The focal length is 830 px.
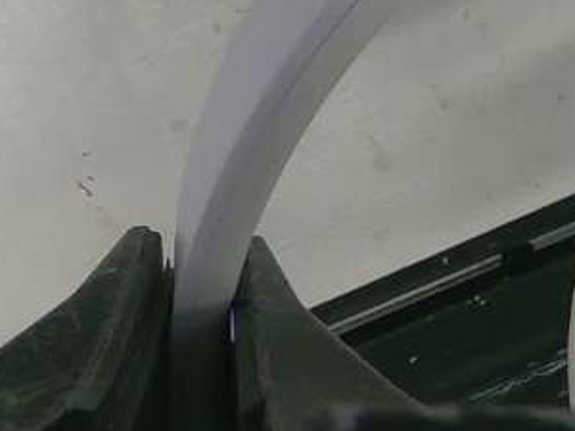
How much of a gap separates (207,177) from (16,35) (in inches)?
8.82

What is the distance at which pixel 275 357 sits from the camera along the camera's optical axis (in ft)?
0.29

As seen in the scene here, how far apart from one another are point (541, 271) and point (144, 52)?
220mm

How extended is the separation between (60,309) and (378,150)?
26.5 cm

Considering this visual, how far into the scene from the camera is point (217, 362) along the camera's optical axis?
114mm

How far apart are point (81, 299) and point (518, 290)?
337 mm

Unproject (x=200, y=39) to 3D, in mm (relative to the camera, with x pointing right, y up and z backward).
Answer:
(-34, 67, -312)

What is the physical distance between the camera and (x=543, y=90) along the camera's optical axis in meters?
0.35

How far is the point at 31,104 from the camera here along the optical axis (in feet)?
1.03

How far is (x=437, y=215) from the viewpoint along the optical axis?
381 millimetres

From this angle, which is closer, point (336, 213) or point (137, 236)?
point (137, 236)

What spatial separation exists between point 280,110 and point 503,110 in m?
0.28

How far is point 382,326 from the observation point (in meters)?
0.41

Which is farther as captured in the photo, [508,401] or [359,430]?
[508,401]

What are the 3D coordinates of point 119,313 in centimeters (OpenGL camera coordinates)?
(-2.0, -1.2, -10.1)

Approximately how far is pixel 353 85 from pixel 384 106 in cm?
1.7

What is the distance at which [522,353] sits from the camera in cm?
43.4

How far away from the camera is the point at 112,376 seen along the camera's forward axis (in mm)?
84

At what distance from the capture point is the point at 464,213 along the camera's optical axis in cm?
38.2

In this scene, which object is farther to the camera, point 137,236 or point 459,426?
point 137,236

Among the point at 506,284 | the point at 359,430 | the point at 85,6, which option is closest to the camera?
the point at 359,430

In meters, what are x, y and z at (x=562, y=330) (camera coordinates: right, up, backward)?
(0.137, -0.057, -0.431)

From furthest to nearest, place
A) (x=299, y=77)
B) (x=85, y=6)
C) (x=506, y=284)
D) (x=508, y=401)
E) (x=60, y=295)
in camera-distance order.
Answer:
1. (x=508, y=401)
2. (x=506, y=284)
3. (x=60, y=295)
4. (x=85, y=6)
5. (x=299, y=77)
